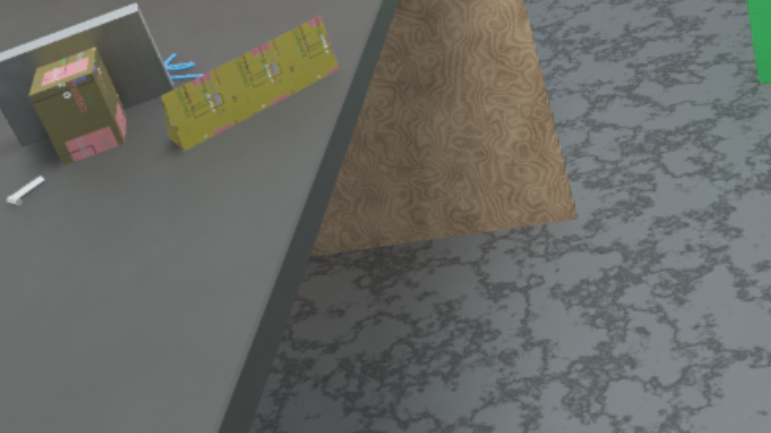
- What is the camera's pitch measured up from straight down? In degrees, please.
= 59
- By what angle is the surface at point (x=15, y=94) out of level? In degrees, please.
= 80
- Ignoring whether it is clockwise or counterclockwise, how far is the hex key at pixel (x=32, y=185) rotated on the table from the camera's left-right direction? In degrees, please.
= 52
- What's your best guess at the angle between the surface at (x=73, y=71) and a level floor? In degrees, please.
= 2
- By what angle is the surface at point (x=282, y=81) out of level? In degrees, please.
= 90
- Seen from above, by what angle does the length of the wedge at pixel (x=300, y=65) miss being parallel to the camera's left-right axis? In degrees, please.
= 32
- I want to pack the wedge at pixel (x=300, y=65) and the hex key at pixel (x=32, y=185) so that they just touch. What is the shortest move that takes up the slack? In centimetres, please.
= 10.7
